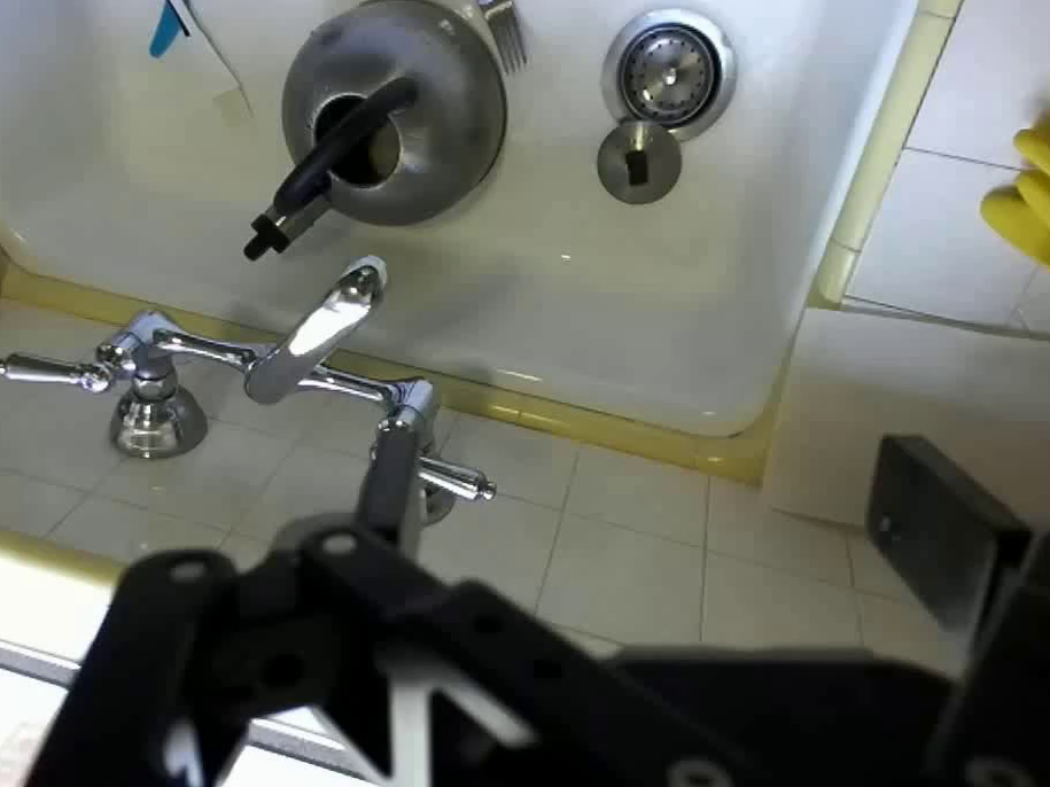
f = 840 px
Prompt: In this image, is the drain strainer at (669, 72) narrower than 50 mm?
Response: No.

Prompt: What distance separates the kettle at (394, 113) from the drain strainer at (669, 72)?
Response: Around 239 mm.

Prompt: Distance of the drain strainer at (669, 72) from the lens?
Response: Around 718 mm.

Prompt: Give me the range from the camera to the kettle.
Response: Around 674 mm.

